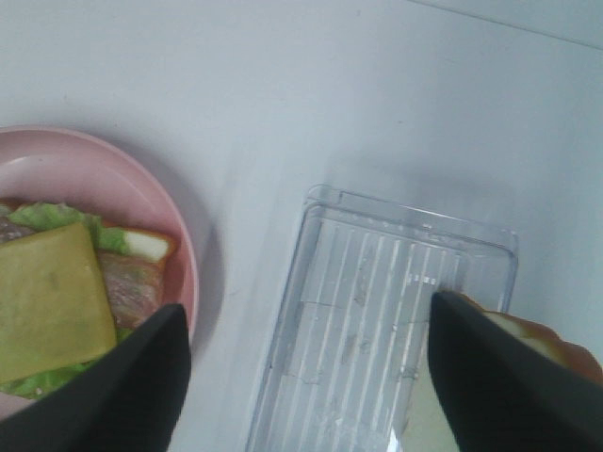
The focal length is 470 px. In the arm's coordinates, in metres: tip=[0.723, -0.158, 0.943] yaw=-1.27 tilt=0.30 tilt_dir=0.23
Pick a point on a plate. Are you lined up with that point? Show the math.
Plate: at (49, 164)
Where the gripper would land: (288, 235)
Gap right in the picture ≈ -0.157 m
Gap up in the picture ≈ 0.048 m
Picture right, in the arm's axes = (cos(yaw), sin(yaw)) = (cos(-1.27), sin(-1.27)) = (0.296, -0.955)
Picture up, in the arm's axes = (-sin(yaw), cos(yaw)) = (0.955, 0.296)
Move = gap right × picture right + gap up × picture up = -0.157 × (0.296, -0.955) + 0.048 × (0.955, 0.296) = (-0.001, 0.164) m
Target = tip + move = (0.723, -0.158) + (-0.001, 0.164) = (0.722, 0.006) m
Length of the move = √((-0.001)² + 0.164²) = 0.164 m
Lined up (within 0.02 m)? 0.164 ≥ 0.02, so no
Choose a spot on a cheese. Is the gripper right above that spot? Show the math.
Cheese: at (57, 324)
Where the gripper would land: (288, 235)
Gap right in the picture ≈ -0.139 m
Gap up in the picture ≈ -0.049 m
Picture right, in the arm's axes = (cos(yaw), sin(yaw)) = (cos(-1.27), sin(-1.27)) = (0.296, -0.955)
Picture up, in the arm's axes = (-sin(yaw), cos(yaw)) = (0.955, 0.296)
Move = gap right × picture right + gap up × picture up = -0.139 × (0.296, -0.955) + (-0.049) × (0.955, 0.296) = (-0.088, 0.118) m
Target = tip + move = (0.723, -0.158) + (-0.088, 0.118) = (0.635, -0.040) m
Length of the move = √((-0.088)² + 0.118²) = 0.147 m
Lined up (within 0.02 m)? 0.147 ≥ 0.02, so no
